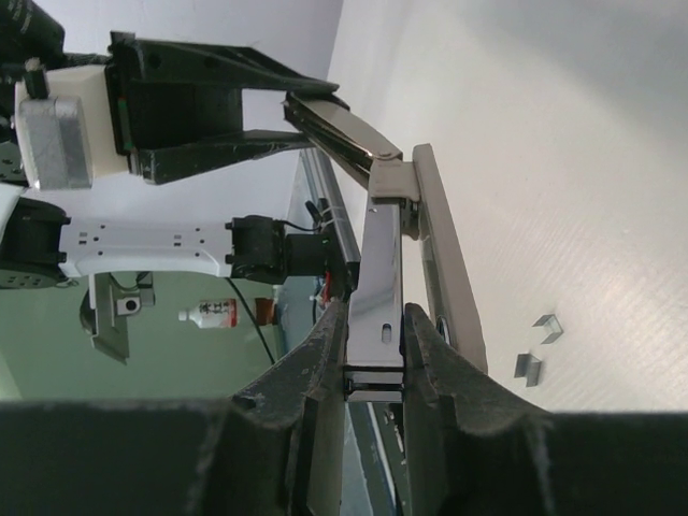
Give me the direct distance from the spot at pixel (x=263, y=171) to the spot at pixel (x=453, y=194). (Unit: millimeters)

627 mm

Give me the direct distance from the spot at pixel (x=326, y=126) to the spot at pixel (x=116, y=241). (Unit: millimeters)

420 mm

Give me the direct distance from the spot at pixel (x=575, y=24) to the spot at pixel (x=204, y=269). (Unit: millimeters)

506 mm

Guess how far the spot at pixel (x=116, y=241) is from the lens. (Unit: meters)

0.577 m

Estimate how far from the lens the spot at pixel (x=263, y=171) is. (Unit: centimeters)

93.6 cm

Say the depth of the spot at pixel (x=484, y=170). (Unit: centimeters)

33.2 cm

